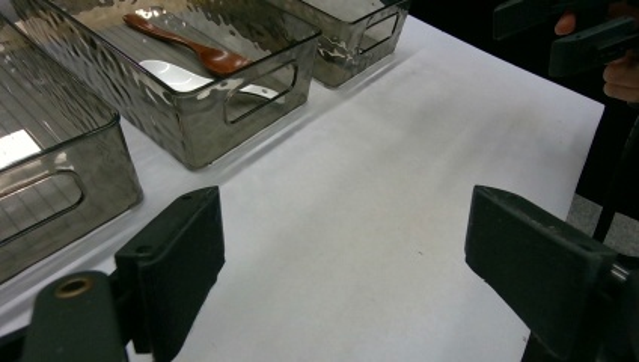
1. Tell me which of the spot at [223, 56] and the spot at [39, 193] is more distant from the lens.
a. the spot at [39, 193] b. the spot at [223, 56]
b
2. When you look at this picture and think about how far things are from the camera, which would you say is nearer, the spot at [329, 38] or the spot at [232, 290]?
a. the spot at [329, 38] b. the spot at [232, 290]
b
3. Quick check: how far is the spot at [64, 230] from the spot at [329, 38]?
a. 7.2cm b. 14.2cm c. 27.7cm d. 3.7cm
c
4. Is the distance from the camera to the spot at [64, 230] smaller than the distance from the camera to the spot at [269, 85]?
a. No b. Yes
b
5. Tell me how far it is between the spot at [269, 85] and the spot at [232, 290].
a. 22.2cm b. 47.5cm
a
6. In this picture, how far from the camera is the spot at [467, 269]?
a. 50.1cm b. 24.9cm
b
